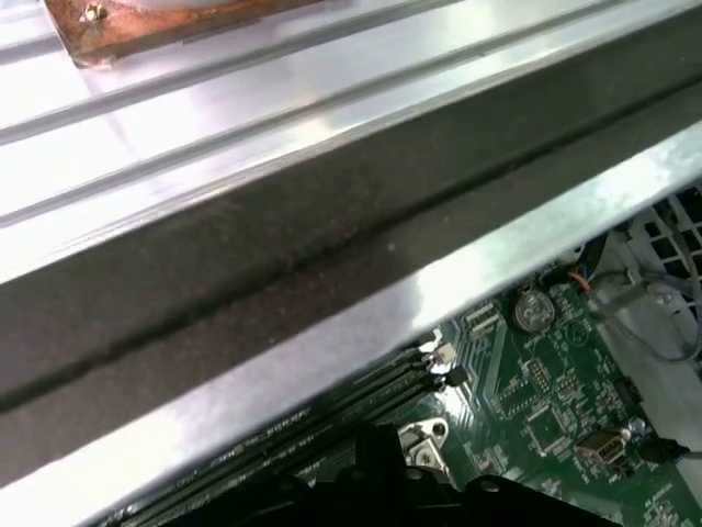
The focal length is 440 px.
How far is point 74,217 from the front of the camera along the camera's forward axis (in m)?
0.191

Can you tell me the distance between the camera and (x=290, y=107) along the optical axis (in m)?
0.224

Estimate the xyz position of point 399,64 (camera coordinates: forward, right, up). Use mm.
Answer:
(244, 27, 115)

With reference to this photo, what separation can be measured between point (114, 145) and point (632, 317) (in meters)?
0.276

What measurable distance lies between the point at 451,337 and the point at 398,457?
0.252ft

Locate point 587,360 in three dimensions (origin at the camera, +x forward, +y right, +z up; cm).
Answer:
(20.5, 11.2, -4.4)

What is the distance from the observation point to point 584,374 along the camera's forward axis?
0.666 ft

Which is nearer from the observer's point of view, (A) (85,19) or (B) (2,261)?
(B) (2,261)

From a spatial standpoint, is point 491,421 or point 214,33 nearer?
point 491,421

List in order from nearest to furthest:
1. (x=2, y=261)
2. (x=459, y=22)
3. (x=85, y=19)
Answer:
(x=2, y=261) → (x=85, y=19) → (x=459, y=22)

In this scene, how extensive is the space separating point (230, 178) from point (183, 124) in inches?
1.41

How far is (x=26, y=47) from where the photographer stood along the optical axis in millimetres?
204

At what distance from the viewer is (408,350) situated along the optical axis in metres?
0.185

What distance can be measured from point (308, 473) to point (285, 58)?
0.664 ft

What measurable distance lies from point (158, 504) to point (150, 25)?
214 millimetres

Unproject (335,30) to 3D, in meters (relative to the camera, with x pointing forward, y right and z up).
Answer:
(0.240, -0.009, 0.133)

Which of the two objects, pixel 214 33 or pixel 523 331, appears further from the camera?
pixel 214 33

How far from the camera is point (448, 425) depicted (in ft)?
0.607

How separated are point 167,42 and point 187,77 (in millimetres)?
21

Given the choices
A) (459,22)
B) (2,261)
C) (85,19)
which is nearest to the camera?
(2,261)

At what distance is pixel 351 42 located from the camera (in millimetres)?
240

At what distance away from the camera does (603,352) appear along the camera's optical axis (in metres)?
0.207

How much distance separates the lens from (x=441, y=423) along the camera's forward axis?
18.4cm
